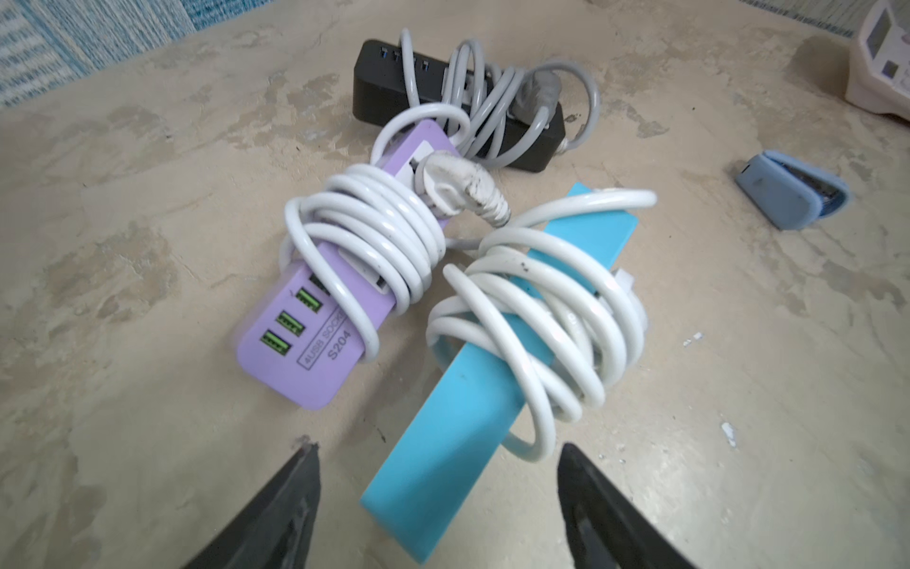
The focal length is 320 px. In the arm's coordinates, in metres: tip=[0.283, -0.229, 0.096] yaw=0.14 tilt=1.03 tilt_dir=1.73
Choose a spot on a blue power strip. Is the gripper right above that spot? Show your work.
Blue power strip: pixel (458, 394)
Where the gripper would land: (441, 461)
Error right in the picture ~ 0.007 m
Error up in the picture ~ 0.020 m
Picture right, in the arm's axes = (cos(yaw), sin(yaw)) = (cos(0.14), sin(0.14)) = (0.990, 0.140)
Picture up, in the arm's axes = (-sin(yaw), cos(yaw)) = (-0.140, 0.990)
Move = error right * picture right + error up * picture up = 0.007 * (0.990, 0.140) + 0.020 * (-0.140, 0.990) = (0.004, 0.021) m
Target = tip + move = (0.283, -0.229) + (0.004, 0.021) = (0.287, -0.208) m
Length of the move = sqrt(0.004**2 + 0.021**2) = 0.021 m
Lined up (within 0.02 m)? 0.021 >= 0.02, so no
